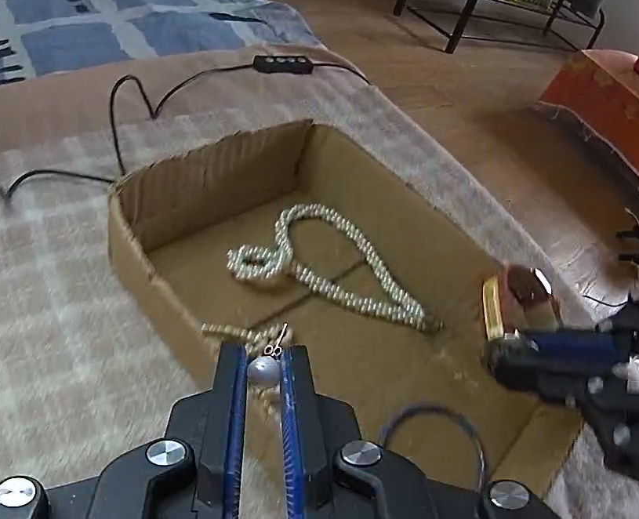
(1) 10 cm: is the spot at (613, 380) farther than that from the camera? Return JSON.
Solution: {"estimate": true}
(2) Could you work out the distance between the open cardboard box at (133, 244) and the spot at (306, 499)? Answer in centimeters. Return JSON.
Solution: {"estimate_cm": 17}
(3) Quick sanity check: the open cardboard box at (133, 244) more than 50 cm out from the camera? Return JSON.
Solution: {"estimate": false}
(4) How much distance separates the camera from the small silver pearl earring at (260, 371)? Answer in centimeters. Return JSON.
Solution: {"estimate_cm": 12}
